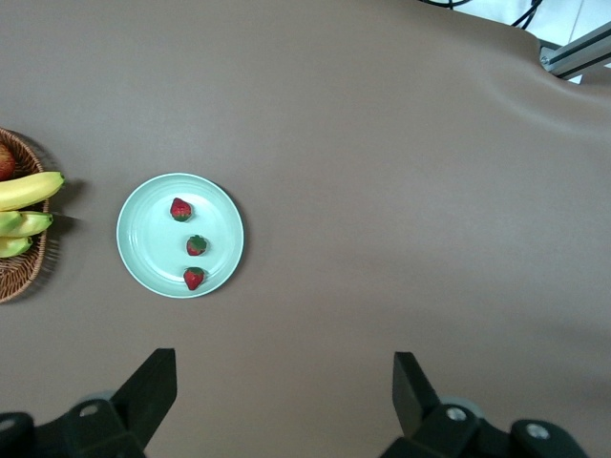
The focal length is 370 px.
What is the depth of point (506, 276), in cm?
63.6
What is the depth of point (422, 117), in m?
0.603
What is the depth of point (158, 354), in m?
0.142
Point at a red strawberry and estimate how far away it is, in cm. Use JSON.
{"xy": [194, 276], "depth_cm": 58.2}
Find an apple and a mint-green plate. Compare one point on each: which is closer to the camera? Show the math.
Apple: at (7, 161), depth: about 54.0 cm
Mint-green plate: at (151, 240), depth: about 60.0 cm
Depths: 54.0 < 60.0
Closer: apple
